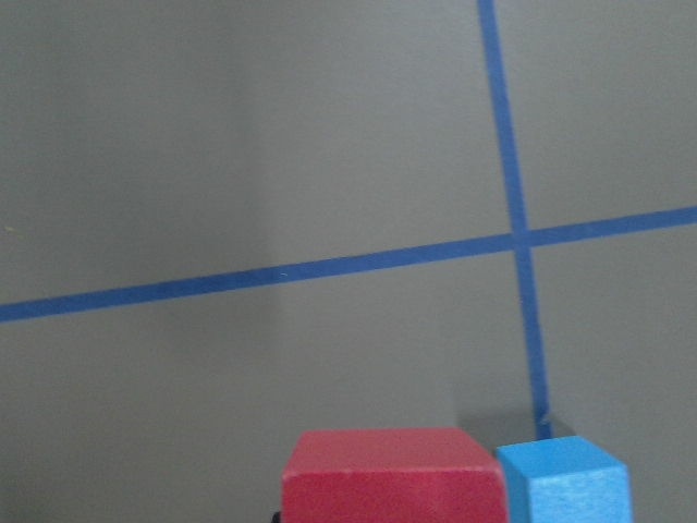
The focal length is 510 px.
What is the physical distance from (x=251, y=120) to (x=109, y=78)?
83 mm

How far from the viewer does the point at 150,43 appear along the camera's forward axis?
11.29 inches

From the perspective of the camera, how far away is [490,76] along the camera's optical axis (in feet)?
0.96

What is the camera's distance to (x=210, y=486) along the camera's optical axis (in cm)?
28.3

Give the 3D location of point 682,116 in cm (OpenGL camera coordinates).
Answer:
(19.6, 8.7, -29.6)

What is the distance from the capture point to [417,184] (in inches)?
11.41

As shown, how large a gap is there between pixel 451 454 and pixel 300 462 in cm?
3.8

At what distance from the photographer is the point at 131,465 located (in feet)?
0.93

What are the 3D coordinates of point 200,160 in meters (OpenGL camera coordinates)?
(-0.084, 0.058, -0.286)

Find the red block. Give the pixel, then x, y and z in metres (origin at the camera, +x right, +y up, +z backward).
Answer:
(392, 473), at (0.010, -0.048, -0.117)

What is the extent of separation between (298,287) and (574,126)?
18.4 centimetres

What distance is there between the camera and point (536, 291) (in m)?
0.29

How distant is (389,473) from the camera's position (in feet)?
0.38

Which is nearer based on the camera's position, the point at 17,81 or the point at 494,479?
the point at 494,479

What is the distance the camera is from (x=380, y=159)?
0.29 meters

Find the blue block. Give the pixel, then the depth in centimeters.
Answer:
[564,483], 23.9 centimeters

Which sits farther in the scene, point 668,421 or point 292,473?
point 668,421

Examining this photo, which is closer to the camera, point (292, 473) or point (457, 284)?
point (292, 473)

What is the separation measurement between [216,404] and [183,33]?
21.1 centimetres
